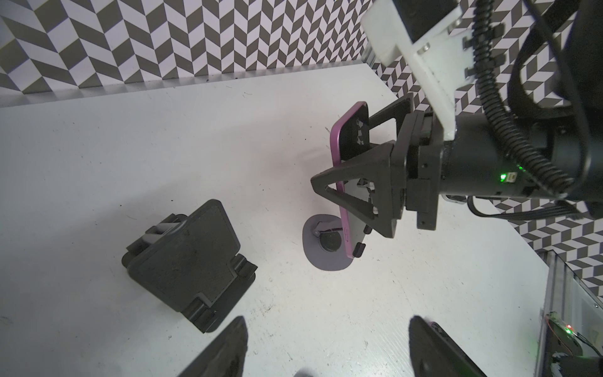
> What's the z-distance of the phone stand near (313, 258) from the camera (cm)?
The camera is 29.3 cm from the phone stand near (313, 258).
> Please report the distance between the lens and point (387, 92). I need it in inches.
Around 23.5 in.
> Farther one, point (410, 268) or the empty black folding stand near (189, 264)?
That would be point (410, 268).
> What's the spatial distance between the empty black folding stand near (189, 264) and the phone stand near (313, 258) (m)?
About 0.160 m apart.
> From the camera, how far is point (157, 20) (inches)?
Approximately 11.5 in.
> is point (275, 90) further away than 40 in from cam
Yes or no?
No.
